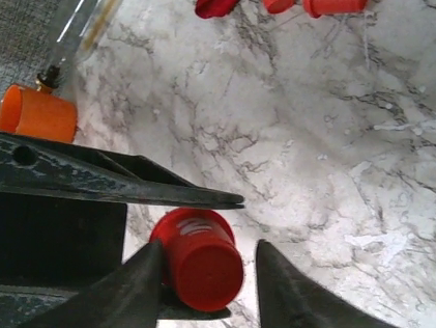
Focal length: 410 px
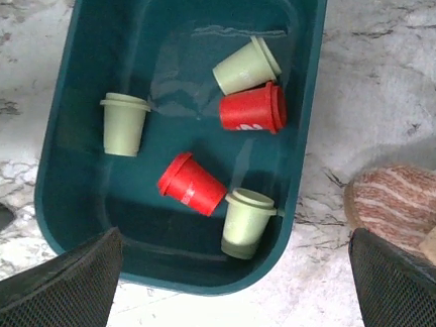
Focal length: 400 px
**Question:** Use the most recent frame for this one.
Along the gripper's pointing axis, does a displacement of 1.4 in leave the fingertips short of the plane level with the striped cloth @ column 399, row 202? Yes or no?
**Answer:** yes

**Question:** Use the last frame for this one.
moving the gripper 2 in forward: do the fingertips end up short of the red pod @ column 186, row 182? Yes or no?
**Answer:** yes

